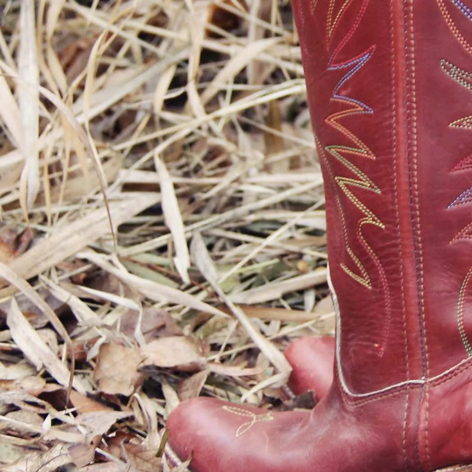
the pair of cowboy boots depth estimate (m) = 0.89
